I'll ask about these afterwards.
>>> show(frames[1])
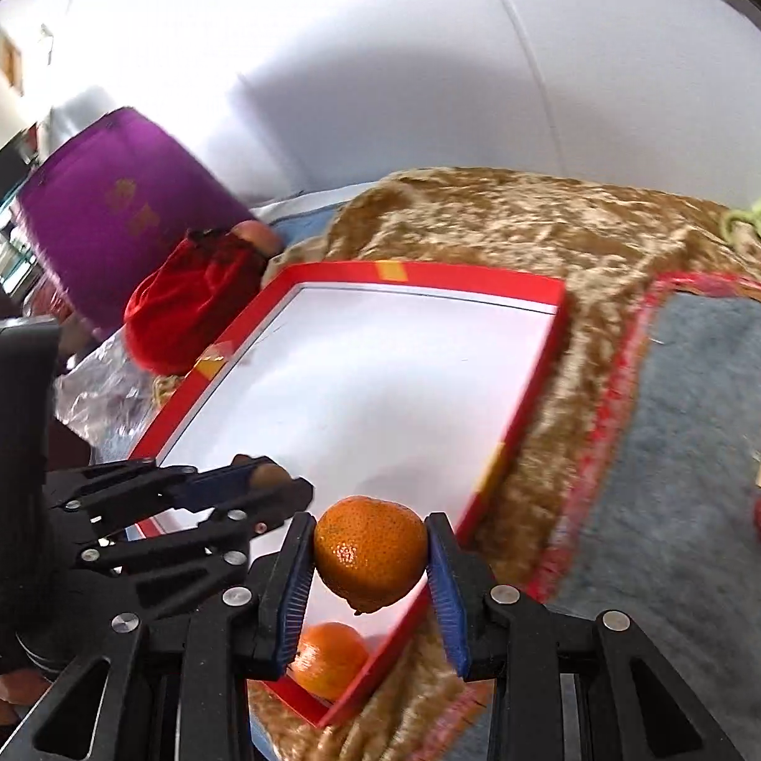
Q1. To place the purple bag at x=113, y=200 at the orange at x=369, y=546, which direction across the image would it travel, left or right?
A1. Right.

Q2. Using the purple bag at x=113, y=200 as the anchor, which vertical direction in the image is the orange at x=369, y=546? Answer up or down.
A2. Down.

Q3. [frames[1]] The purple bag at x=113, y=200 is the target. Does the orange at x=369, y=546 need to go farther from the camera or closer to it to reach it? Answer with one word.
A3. Farther.

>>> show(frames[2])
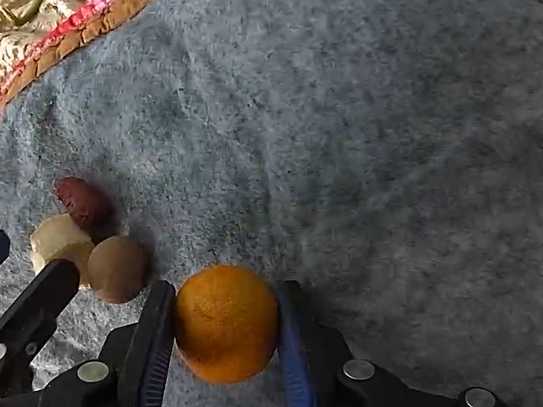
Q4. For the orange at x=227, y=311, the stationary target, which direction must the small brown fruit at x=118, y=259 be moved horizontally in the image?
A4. Right.

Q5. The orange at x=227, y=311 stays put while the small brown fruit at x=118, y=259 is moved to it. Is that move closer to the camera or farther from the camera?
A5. Closer.

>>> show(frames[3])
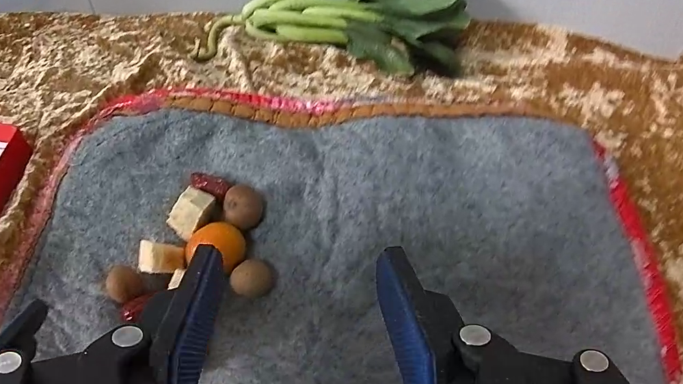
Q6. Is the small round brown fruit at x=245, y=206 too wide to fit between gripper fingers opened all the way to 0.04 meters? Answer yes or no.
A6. No.

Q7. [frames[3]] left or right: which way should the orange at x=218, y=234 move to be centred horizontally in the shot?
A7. Right.

